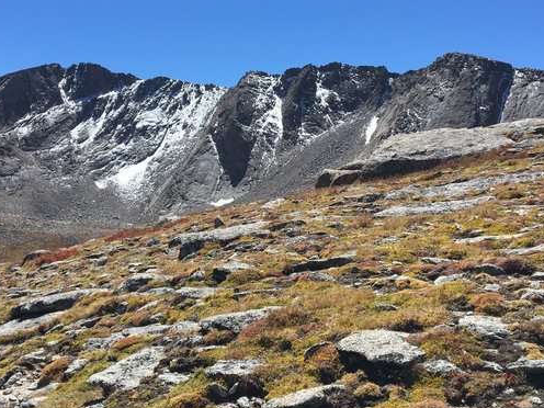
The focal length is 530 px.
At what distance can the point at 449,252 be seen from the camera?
19.9 m

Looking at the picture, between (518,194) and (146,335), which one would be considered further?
(518,194)

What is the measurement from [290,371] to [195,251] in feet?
60.0

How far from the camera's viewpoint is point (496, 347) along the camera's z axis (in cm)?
1171

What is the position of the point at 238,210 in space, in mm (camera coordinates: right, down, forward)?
(-2812, 493, 44896)

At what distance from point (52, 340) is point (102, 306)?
255 centimetres

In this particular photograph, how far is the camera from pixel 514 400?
9887 mm

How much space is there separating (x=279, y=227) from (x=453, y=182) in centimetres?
1298

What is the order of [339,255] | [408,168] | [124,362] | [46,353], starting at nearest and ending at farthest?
1. [124,362]
2. [46,353]
3. [339,255]
4. [408,168]

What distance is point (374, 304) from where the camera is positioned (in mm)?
15541

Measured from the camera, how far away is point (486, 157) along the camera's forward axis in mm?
43856

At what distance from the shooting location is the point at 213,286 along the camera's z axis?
21879 mm

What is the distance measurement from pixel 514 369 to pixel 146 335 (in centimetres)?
1115

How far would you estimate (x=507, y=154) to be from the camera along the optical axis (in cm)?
4242

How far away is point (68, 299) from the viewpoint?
2508cm

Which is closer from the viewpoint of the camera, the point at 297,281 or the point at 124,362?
the point at 124,362

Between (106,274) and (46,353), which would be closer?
(46,353)

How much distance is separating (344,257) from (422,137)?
35.0 m

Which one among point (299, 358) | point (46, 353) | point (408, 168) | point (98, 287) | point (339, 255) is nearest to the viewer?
point (299, 358)

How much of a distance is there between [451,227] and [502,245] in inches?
163

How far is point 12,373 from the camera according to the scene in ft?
55.7

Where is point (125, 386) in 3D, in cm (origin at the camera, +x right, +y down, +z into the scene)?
(-381, 474, 1409)

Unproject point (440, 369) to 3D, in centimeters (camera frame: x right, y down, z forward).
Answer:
(343, 336, 1108)
